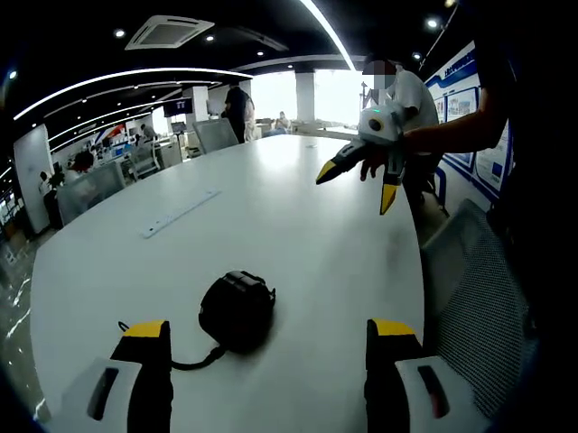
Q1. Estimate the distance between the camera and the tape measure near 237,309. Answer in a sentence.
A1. The camera is separated from the tape measure near 237,309 by 165 millimetres.

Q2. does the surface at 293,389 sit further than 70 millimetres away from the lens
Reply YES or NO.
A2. YES

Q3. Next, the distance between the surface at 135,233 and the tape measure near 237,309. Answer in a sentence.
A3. The segment joining the surface at 135,233 and the tape measure near 237,309 has a length of 411 millimetres.

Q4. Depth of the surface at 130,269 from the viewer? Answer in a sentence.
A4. The surface at 130,269 sits 294 millimetres from the camera.

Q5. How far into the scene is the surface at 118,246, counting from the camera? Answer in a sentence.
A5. From the lens, the surface at 118,246 is about 351 millimetres away.

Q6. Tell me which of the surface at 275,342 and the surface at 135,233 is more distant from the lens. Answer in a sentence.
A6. Of the surface at 275,342 and the surface at 135,233, the more distant from the viewpoint is the surface at 135,233.

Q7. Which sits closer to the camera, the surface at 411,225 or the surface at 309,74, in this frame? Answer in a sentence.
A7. In this photo, of the surface at 411,225 and the surface at 309,74, the one closer to the camera is the surface at 411,225.

